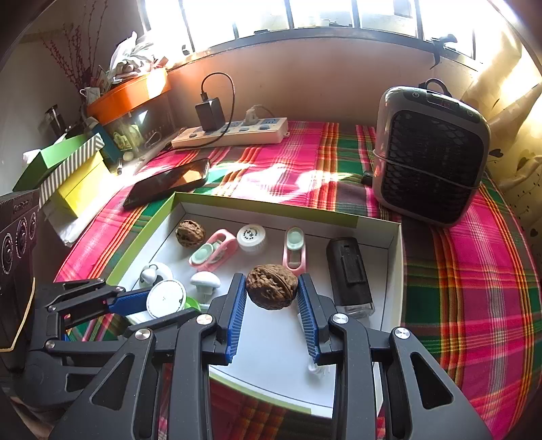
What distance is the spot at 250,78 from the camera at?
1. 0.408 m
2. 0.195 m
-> 1. 0.408 m
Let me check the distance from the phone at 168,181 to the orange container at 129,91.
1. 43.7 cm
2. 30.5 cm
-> 2. 30.5 cm
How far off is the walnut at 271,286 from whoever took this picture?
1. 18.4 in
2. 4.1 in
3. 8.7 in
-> 2. 4.1 in
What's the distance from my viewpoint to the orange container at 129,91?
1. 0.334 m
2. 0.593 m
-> 1. 0.334 m
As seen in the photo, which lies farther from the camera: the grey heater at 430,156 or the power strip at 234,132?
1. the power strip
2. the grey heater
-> 1. the power strip
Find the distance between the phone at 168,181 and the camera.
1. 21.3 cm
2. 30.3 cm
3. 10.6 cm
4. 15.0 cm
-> 2. 30.3 cm
